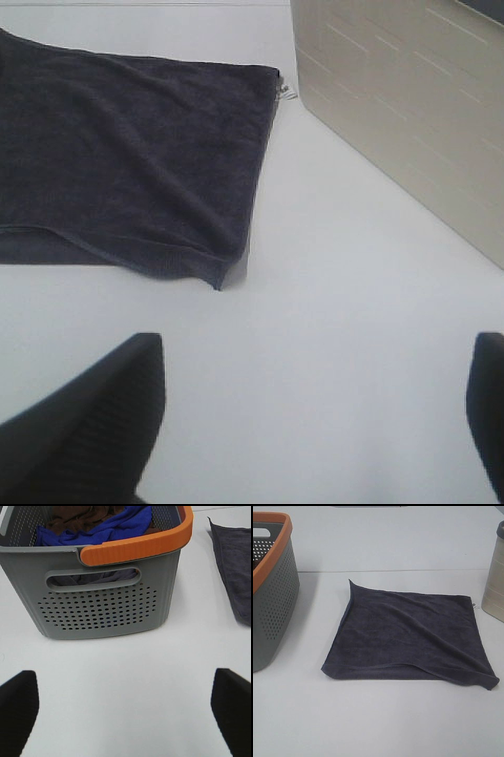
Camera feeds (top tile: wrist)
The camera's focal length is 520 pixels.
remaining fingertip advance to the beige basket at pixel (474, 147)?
26.1 cm.
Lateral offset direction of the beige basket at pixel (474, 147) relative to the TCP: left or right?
Right.
